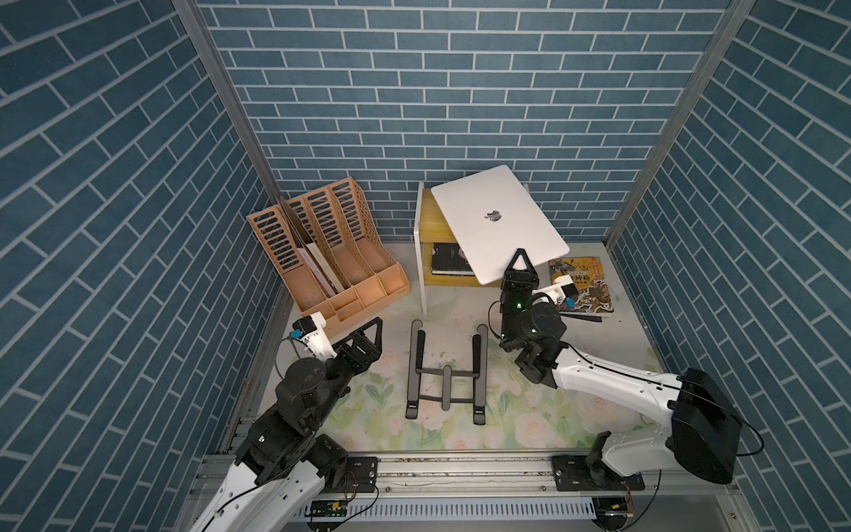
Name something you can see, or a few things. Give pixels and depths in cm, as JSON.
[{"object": "aluminium base rail", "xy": [497, 480], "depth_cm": 74.6}, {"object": "books in file organizer", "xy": [329, 286], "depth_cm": 93.8}]
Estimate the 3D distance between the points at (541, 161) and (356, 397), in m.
0.874
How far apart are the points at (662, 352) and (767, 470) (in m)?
0.367
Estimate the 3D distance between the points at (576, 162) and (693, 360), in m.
0.644
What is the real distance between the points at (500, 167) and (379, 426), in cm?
72.7
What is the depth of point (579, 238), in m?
1.266
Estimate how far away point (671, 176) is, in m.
0.952
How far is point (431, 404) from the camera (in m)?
0.856
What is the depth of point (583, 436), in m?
0.815
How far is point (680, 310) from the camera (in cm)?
90.8
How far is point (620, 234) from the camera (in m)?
1.216
